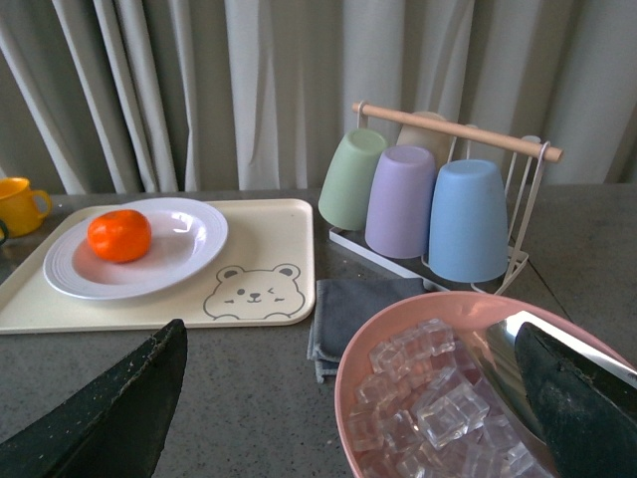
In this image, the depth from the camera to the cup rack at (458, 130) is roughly 0.42 metres.
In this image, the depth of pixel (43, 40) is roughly 0.58 metres.
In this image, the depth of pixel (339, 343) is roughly 0.38 metres.
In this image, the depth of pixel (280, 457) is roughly 0.30 metres.
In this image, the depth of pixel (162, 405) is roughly 0.09 metres.
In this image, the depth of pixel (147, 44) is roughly 0.56 metres.
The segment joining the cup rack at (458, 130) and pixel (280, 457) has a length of 0.36 metres.
